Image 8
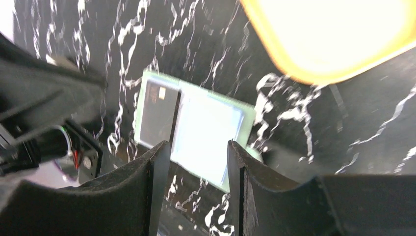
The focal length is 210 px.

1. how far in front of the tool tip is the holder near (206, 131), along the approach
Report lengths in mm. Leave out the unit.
63
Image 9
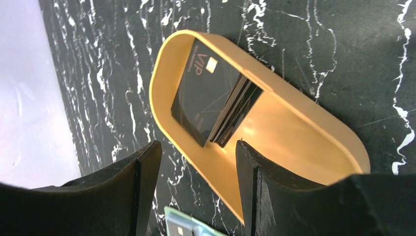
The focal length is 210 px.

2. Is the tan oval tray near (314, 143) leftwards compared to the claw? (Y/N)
N
